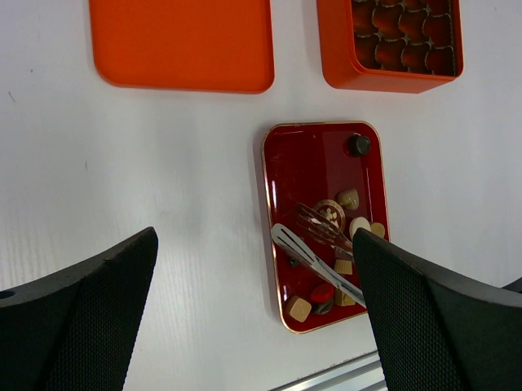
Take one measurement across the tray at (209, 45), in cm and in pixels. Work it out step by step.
Real size ≈ 18.7 cm
Edge pixels: (93, 46), (272, 46)
Apparent size = 272 - 93 = 179 px
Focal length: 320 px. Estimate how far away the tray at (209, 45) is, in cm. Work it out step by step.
Depth = focal length × real size / apparent size = 320 × 18.7 / 179 = 33.4 cm
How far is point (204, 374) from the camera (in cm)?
33.8
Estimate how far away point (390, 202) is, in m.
0.44
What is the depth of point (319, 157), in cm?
39.4
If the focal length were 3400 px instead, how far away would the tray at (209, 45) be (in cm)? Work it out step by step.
Depth = focal length × real size / apparent size = 3400 × 18.7 / 179 = 355.2 cm
